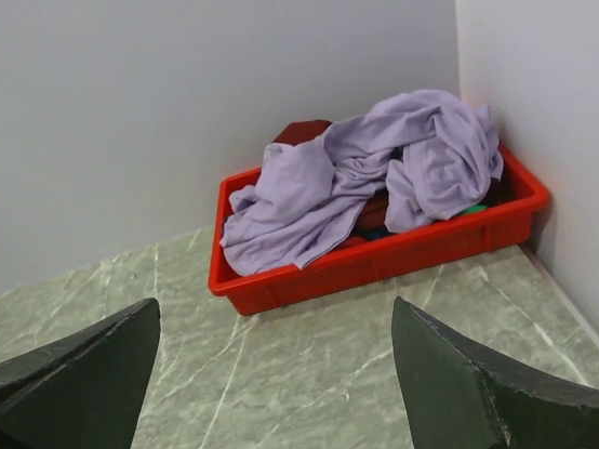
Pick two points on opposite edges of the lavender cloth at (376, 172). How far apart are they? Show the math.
Real span ~ 38.7 cm
Edges: (225, 223), (496, 132)
Span in the image = sqrt((496 - 225)**2 + (223 - 132)**2) = 286 px
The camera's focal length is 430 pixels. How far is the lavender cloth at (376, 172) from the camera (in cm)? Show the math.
Distance = focal length * real span / span in the image = 430 * 38.7 / 286 = 58.2 cm
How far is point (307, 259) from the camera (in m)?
0.535
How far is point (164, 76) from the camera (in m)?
0.658
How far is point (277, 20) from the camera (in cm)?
61.9
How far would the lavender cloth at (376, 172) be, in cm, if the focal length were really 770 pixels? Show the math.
Distance = focal length * real span / span in the image = 770 * 38.7 / 286 = 104.2 cm
